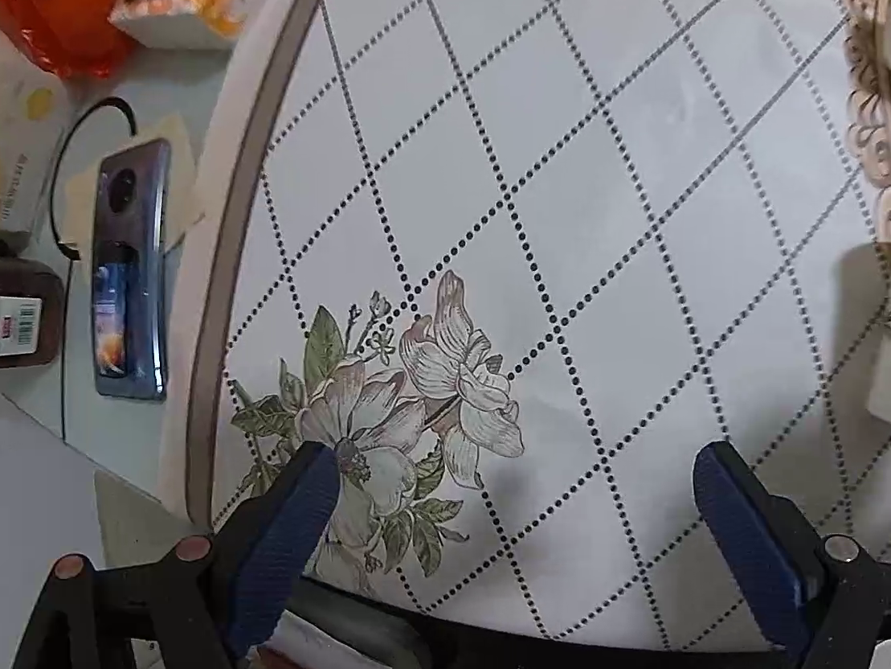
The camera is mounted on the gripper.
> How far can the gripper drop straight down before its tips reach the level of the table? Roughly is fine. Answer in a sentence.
The tips are 0.09 meters up.
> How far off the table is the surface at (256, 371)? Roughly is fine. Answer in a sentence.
Its height is 0.00 meters.
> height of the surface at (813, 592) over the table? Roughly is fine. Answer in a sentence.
It's 0.16 meters up.
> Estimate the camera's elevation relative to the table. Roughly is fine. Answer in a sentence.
It's 0.22 meters up.
